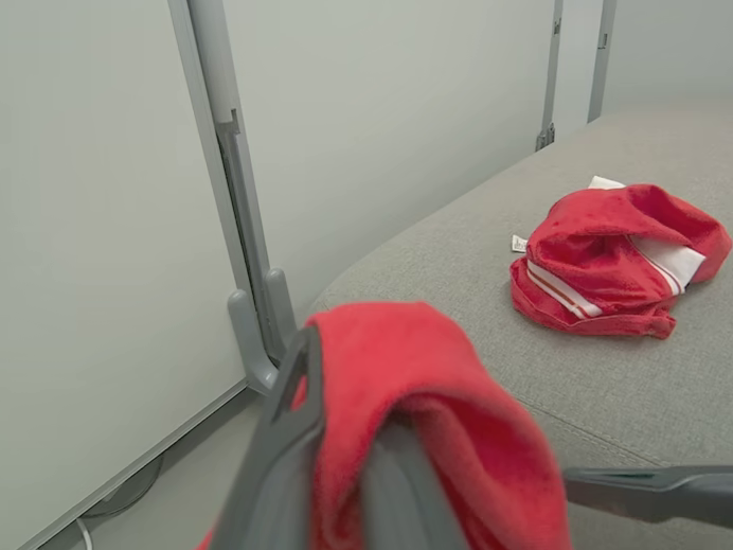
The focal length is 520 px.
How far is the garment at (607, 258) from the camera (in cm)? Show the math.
Actual size ≈ 12.3 cm
Edges: (547, 218), (673, 303)
Size in pixels = √((673 − 547)² + (303 − 218)²) = 152 px
Distance = focal length × actual size ÷ size in pixels = 520 × 12.3 ÷ 152 = 42.1 cm
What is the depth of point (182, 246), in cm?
71.2
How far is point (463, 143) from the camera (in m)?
1.180
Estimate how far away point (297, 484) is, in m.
0.067
